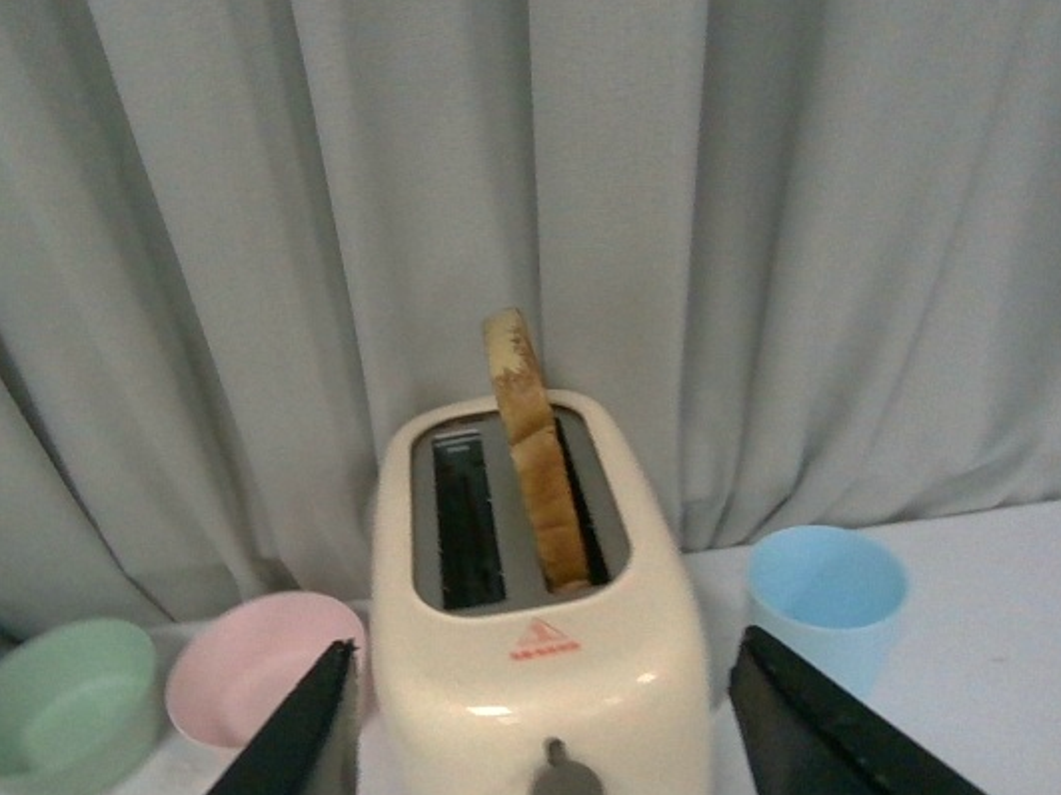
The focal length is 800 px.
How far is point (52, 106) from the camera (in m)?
0.32
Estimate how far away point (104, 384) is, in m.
0.42
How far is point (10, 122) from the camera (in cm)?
32.2
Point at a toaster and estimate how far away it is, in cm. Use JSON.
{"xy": [484, 780], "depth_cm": 27.7}
